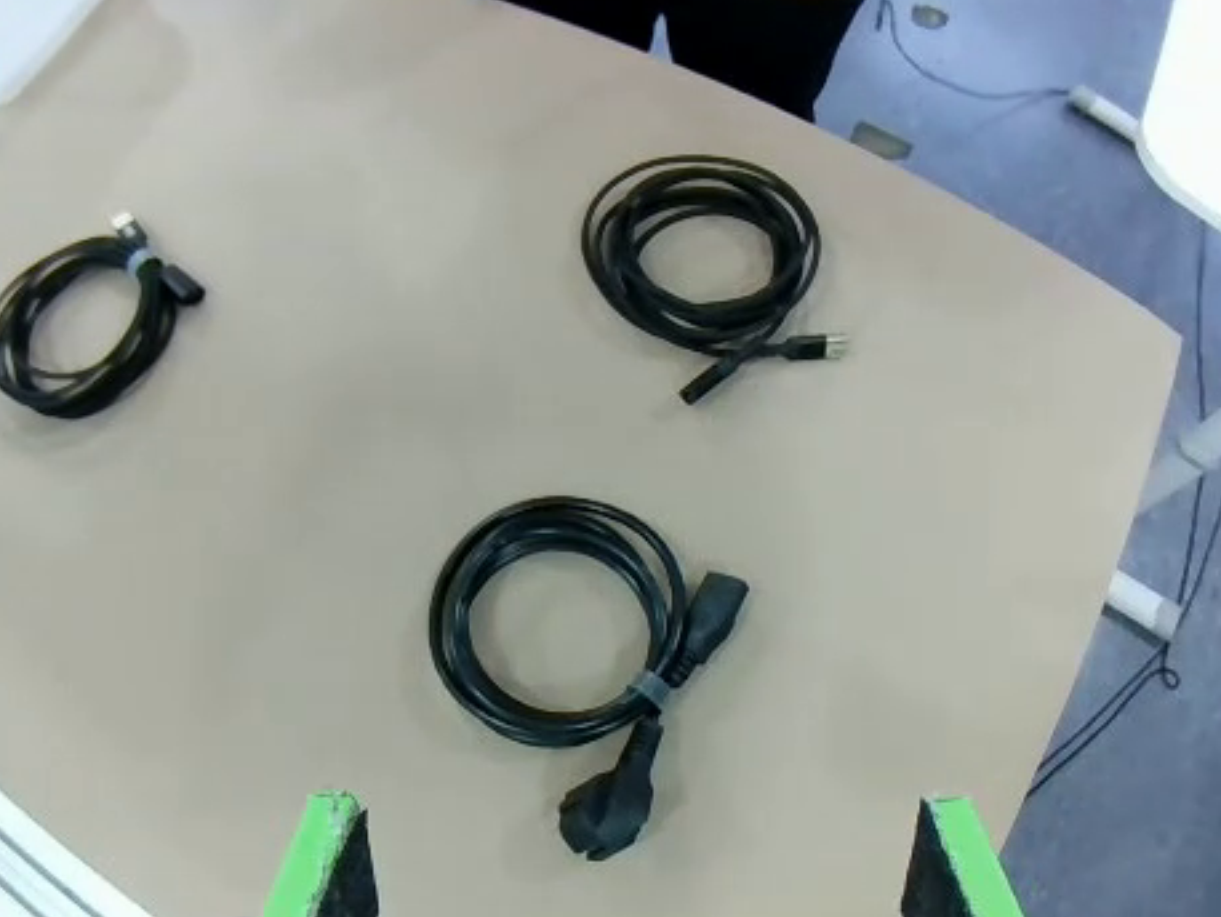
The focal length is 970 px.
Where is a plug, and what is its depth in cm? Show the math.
Position in the image: (721, 595)
Endpoints: (689, 675), (727, 575)
Apparent size = sqrt((727 - 689)^2 + (675 - 575)^2) = 107 px
True size: about 5.2 cm
Distance = focal length * true size / apparent size = 970 * 5.2 / 107 = 47.1 cm
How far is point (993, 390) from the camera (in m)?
0.52
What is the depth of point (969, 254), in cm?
54.7
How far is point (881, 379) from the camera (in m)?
0.52
